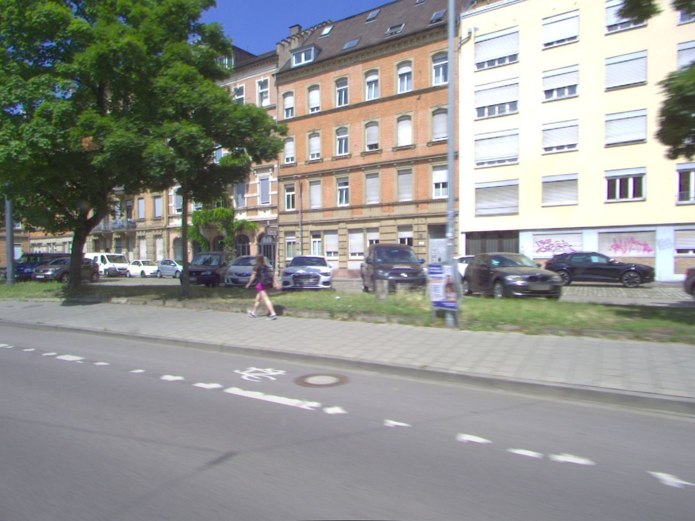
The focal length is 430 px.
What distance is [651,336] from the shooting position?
271 inches

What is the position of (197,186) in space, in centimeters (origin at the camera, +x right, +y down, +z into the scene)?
(-541, -255, 1547)

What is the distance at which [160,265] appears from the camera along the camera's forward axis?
4065 centimetres

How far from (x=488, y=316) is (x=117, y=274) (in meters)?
37.0

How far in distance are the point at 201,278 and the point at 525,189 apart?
17.7 m

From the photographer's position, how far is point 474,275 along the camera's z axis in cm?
1365

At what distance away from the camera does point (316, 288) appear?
50.2 ft

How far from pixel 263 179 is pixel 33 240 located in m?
37.8

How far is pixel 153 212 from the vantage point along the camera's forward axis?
40681mm

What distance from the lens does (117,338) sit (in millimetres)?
9779

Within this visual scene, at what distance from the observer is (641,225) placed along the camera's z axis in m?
21.2

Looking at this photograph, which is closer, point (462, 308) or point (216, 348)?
point (216, 348)

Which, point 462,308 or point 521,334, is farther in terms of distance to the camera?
point 462,308

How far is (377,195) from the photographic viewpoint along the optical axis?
28.8 metres

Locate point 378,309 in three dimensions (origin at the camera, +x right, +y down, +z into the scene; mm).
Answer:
(724, 1077, 9772)

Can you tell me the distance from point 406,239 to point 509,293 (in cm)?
1642

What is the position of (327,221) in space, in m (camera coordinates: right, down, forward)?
(-1.41, -2.65, 30.42)

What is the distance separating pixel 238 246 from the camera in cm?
3590

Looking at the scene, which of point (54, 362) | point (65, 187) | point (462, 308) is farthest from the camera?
point (65, 187)

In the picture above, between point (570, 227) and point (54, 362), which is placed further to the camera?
point (570, 227)

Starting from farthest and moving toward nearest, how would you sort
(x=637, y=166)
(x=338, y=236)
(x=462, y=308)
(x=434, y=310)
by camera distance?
(x=338, y=236), (x=637, y=166), (x=462, y=308), (x=434, y=310)

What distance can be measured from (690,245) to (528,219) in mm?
7304

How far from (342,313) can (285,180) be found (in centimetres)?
2408
